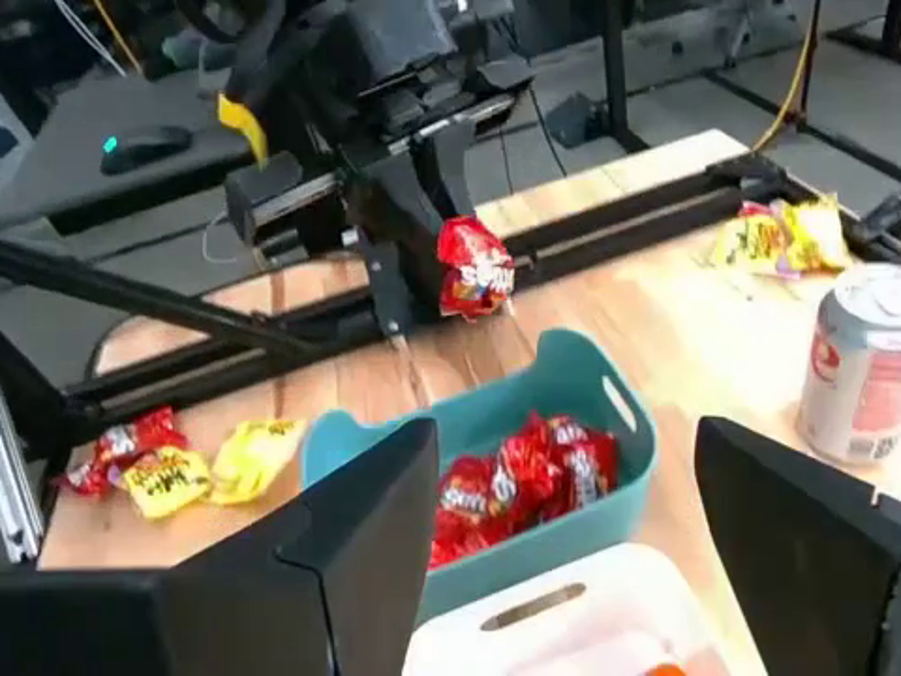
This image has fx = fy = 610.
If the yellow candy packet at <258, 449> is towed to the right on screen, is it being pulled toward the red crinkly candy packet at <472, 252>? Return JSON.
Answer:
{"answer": "yes"}
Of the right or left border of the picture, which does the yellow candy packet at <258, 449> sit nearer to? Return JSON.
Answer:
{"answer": "left"}
